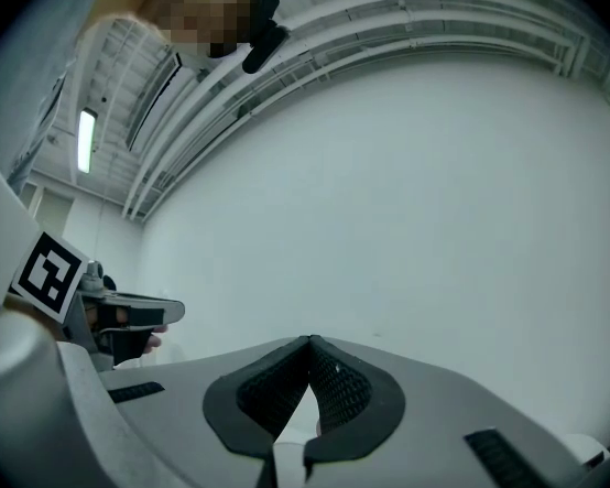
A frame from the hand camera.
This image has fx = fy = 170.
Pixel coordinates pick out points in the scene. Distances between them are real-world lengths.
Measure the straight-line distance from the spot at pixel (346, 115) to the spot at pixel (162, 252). 213.6 centimetres
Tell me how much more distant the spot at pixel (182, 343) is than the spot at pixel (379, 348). 53.1 centimetres
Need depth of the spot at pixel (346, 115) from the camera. 75.8 centimetres
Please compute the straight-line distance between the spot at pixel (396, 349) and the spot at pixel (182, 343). 137.7 centimetres
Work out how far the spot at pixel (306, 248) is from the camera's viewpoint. 64.9 centimetres
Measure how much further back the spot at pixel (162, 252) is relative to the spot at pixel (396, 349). 115.9 centimetres
